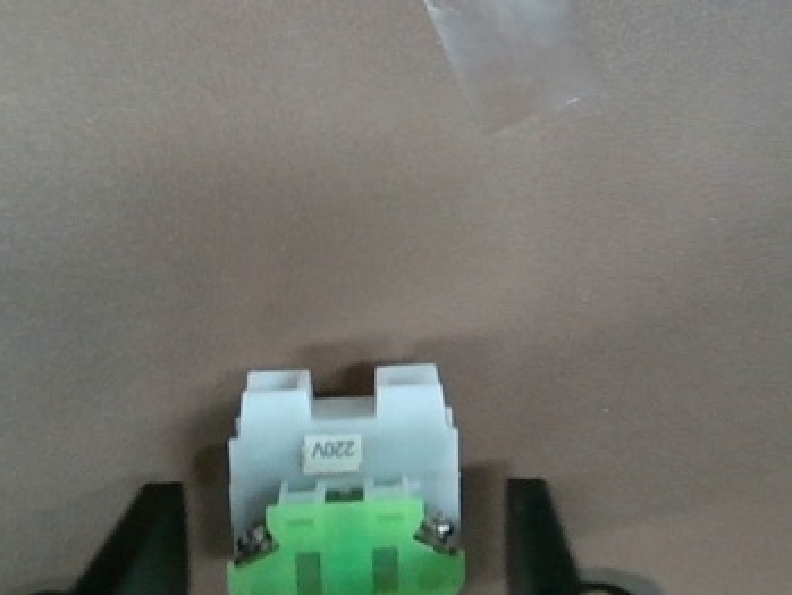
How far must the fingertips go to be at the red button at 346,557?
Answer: About 29 mm straight-line.
